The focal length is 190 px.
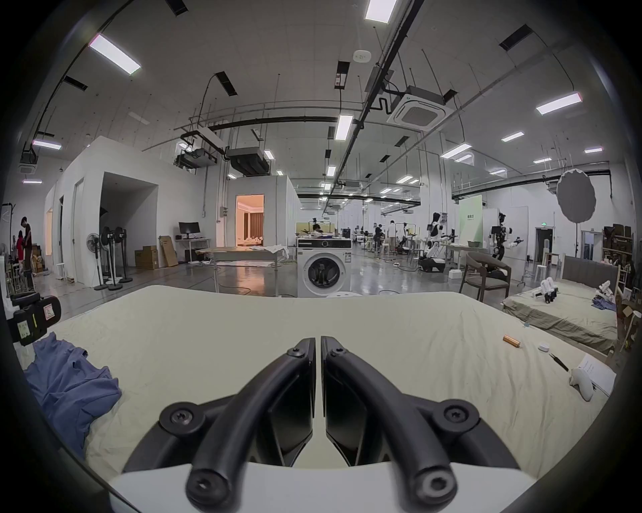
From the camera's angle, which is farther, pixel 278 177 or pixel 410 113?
pixel 278 177

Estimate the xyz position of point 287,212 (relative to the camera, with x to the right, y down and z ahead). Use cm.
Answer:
(-123.8, -162.1, 675.1)

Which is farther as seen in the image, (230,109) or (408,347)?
(230,109)

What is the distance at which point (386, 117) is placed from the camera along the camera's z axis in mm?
5176

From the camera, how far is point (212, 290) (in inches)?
105.95

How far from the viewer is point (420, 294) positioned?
0.979 metres

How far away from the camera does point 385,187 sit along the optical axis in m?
8.130

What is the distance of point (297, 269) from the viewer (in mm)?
2000

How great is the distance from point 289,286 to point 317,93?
212.95 inches

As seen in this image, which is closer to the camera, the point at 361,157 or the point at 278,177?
the point at 278,177

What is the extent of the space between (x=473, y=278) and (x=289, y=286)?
2.759 m

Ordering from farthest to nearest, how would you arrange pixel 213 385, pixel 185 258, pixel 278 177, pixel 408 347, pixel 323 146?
pixel 323 146 > pixel 278 177 > pixel 185 258 > pixel 408 347 > pixel 213 385

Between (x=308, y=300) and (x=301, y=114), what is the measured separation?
6480 millimetres

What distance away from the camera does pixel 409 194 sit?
8.178 meters

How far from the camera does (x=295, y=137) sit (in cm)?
711.7

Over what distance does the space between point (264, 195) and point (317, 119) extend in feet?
11.550

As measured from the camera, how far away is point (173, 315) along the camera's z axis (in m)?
0.601

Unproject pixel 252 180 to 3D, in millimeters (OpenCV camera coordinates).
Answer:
(-2548, -2849, 6364)

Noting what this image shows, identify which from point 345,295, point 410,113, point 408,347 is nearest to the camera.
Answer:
point 408,347

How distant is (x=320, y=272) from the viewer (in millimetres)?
2175

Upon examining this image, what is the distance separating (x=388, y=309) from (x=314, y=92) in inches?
239.55

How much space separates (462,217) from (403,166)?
458.9 cm

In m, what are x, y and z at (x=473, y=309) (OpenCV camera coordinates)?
(0.734, 0.250, 0.702)
